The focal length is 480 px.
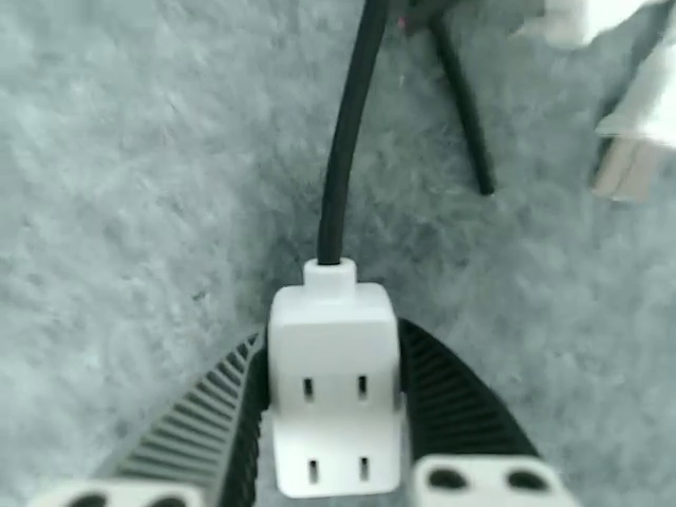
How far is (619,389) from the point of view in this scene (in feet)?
0.422

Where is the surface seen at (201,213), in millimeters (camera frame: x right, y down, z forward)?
(-30, -8, 114)

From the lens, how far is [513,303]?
0.124 metres

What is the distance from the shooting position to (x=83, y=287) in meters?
0.117

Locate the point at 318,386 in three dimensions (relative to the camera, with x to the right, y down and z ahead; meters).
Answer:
(-0.002, 0.028, 0.099)

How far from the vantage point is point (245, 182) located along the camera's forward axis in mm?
113

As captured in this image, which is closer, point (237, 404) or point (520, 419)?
point (237, 404)

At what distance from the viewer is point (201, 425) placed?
0.086 m

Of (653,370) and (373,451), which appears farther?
(653,370)

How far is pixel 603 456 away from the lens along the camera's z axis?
13.6cm

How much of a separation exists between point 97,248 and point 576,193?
113 mm

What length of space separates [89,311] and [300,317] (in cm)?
5.8

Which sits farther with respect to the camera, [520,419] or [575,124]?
[520,419]

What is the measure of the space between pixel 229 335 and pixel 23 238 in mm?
53

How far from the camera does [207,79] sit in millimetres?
107

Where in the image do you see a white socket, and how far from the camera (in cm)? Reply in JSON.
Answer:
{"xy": [336, 364], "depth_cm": 9.7}

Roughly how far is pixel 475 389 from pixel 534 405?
0.049 m

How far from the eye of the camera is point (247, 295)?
12.0 centimetres
